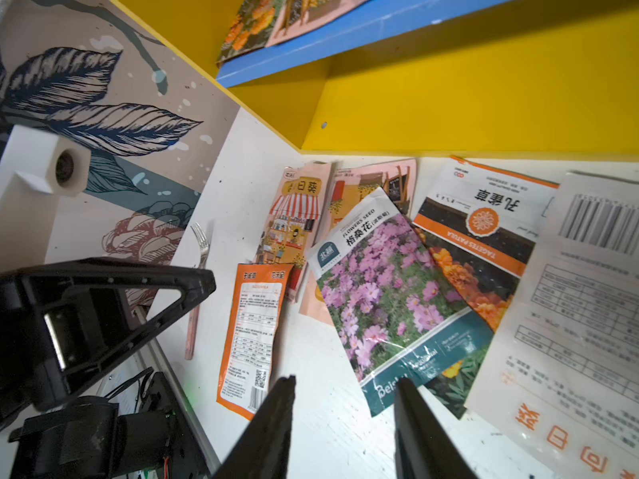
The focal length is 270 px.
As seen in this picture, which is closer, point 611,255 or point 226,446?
point 611,255

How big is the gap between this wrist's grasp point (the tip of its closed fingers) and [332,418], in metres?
0.191

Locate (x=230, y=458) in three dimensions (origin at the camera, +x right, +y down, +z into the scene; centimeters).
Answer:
(-2.1, 4.9, 6.7)

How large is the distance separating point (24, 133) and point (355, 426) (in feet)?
0.954

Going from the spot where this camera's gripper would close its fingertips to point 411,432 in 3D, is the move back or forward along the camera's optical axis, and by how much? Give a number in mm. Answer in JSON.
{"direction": "back", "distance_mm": 25}

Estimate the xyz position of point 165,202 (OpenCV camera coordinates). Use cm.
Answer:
(-33.6, -7.6, 62.1)

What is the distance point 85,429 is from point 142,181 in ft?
1.377

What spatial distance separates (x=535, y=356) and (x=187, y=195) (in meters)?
0.673

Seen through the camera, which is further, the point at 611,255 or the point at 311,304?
the point at 311,304

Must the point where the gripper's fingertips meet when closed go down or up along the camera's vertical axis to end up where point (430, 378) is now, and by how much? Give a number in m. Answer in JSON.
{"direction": "down", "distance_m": 0.050}

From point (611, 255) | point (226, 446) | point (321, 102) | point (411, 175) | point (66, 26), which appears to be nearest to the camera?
point (611, 255)

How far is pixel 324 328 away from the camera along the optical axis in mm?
291

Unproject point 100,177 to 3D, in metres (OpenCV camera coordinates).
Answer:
(-0.413, -0.109, 0.542)

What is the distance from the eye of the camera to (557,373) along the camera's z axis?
6.25 inches

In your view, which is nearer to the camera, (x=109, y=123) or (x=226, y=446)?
(x=226, y=446)

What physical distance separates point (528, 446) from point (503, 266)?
0.108 meters

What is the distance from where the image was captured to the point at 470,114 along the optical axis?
23.8 centimetres

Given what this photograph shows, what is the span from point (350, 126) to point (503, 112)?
0.173 meters

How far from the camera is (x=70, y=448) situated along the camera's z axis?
307 mm

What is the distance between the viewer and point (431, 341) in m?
0.204

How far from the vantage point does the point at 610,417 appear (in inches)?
5.53

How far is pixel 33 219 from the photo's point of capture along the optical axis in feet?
0.527

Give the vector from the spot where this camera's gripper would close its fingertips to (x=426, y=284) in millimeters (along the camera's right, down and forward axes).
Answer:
(81, -15, 123)

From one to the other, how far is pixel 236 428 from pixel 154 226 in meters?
0.455

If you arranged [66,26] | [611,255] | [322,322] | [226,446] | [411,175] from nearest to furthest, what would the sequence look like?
[611,255] < [411,175] < [322,322] < [226,446] < [66,26]

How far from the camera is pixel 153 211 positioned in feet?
2.006

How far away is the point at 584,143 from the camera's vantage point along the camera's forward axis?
6.97 inches
